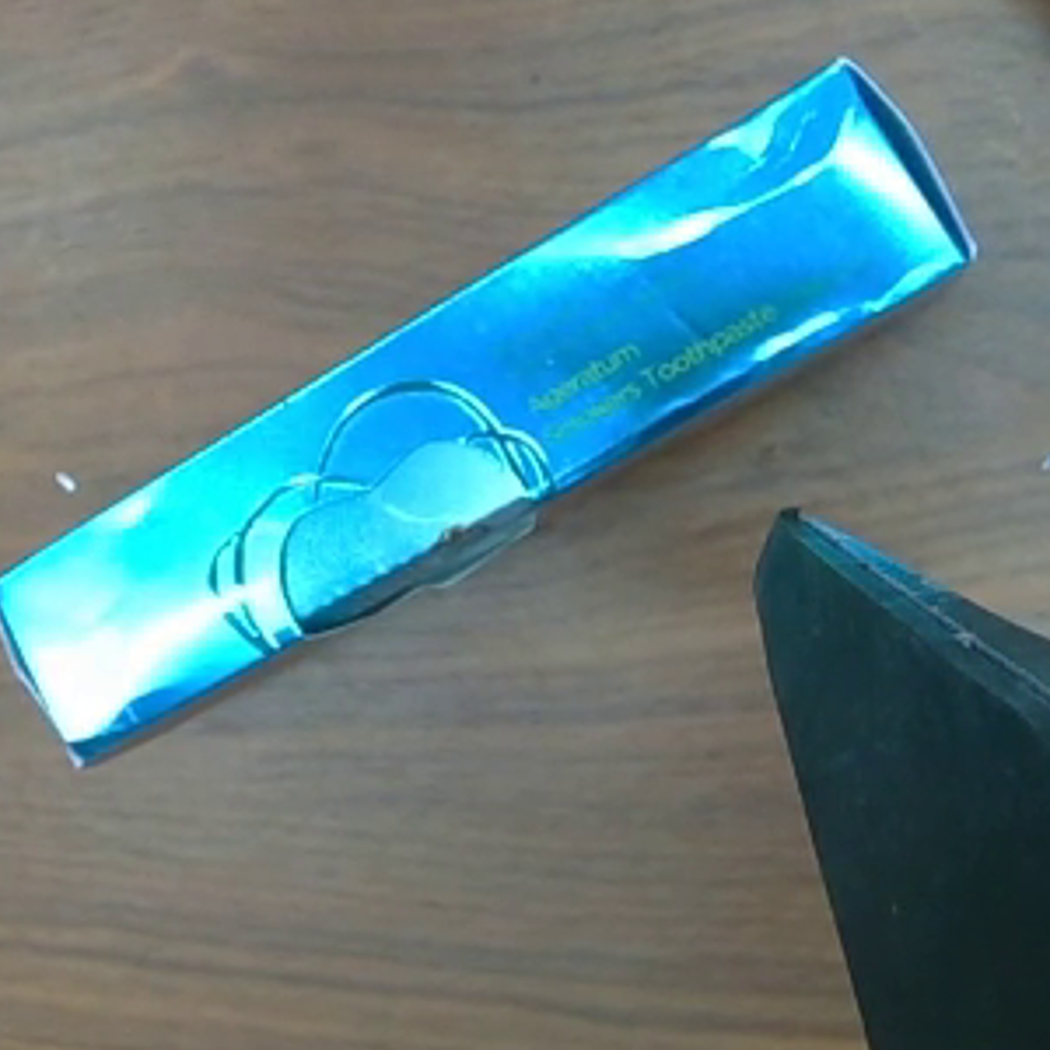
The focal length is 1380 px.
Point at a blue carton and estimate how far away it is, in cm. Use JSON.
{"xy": [810, 218], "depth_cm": 22.2}
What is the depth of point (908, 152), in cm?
21.9
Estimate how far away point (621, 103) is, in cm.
27.9
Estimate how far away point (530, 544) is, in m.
0.285
